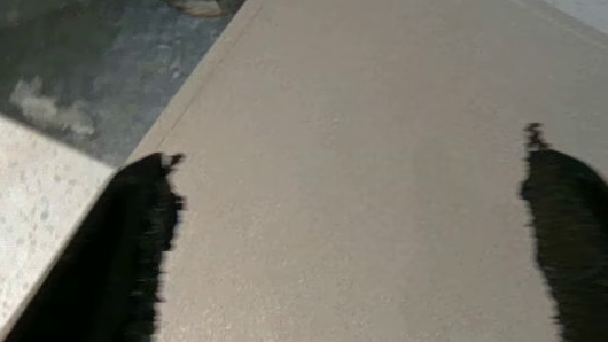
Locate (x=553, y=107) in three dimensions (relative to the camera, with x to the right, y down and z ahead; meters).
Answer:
(0.127, -0.032, 0.385)

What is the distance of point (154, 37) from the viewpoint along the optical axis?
596 millimetres

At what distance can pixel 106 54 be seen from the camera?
587 millimetres

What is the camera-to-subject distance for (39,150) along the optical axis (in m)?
0.352

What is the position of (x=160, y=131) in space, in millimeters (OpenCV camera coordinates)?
(-70, -19, 360)

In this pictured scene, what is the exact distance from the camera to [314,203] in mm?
354

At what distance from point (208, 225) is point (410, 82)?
12.7 centimetres

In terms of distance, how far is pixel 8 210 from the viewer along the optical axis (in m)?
0.340

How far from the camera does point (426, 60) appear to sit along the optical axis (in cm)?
38.9

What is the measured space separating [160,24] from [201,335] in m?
0.343

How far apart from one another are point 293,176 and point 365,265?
55mm

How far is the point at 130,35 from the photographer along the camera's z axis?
0.596 m

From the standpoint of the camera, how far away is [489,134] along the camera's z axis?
376 mm

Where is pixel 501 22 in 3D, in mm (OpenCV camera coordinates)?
(105, -78, 401)

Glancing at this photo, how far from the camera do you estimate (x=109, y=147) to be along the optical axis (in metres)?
0.562
